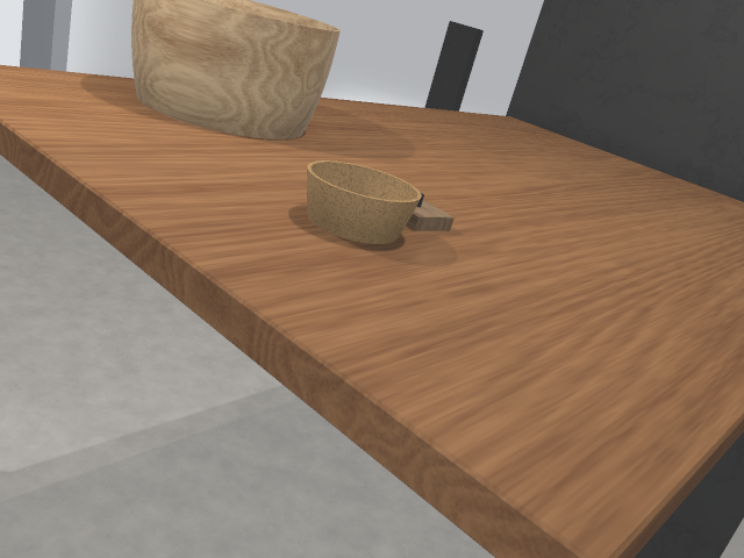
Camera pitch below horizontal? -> 22°.
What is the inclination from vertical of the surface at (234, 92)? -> 10°.
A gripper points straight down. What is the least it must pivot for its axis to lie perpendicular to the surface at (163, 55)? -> 83°.
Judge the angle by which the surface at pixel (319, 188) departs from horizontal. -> 80°.
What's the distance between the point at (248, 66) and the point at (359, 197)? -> 269 mm.
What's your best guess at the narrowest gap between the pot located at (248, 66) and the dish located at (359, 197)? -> 182 mm.
